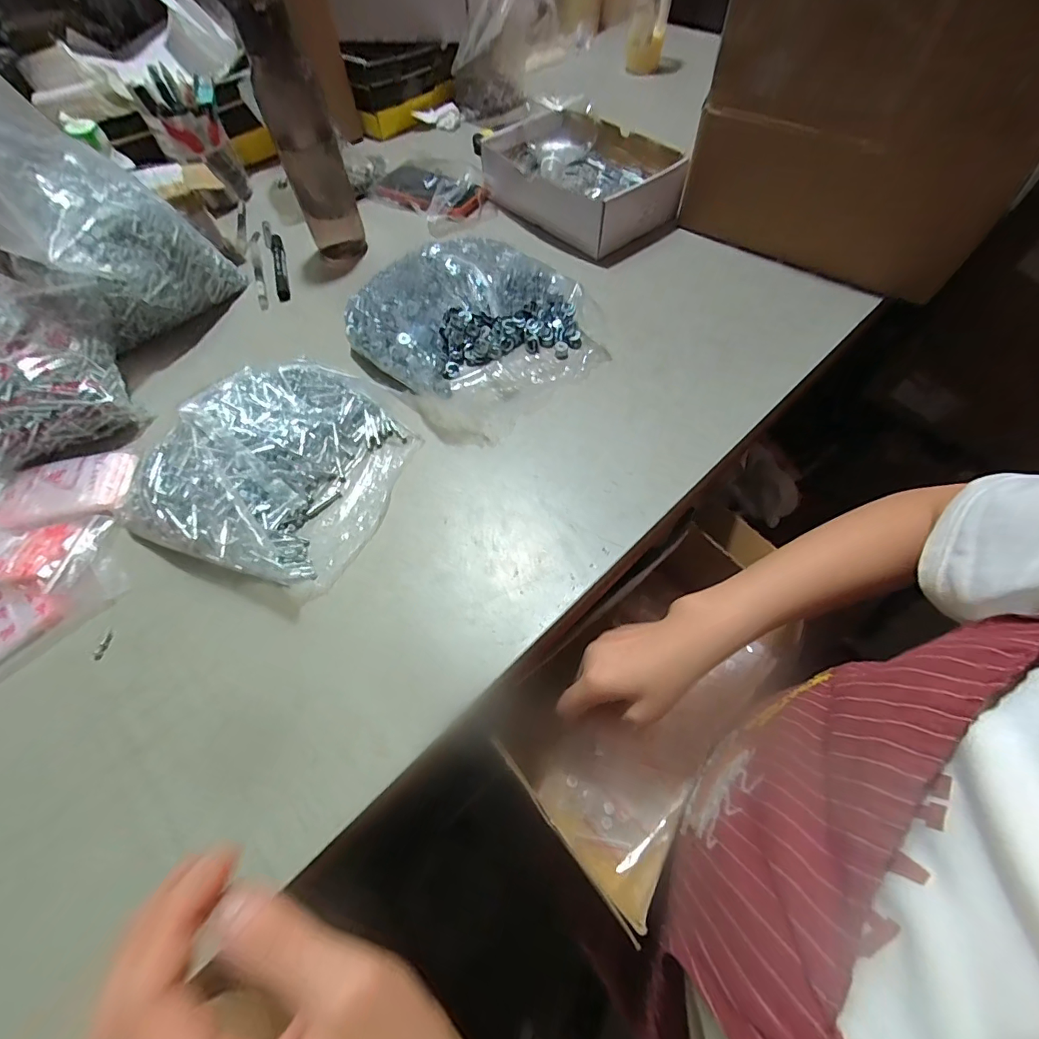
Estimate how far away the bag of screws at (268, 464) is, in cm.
40.5
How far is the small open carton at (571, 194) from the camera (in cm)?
63.2
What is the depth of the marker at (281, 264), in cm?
60.2
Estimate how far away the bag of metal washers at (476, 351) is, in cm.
48.0
